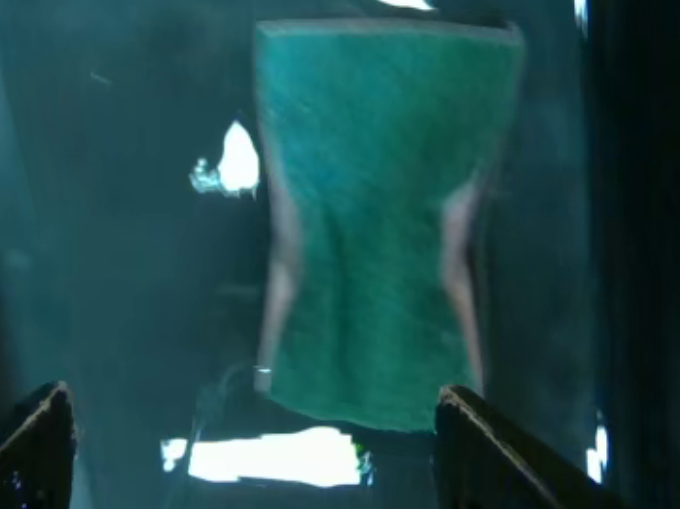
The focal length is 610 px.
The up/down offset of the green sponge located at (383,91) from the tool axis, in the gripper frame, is 0.035 m up.
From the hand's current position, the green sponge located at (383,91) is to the right.
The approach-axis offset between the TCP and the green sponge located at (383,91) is 0.063 m.
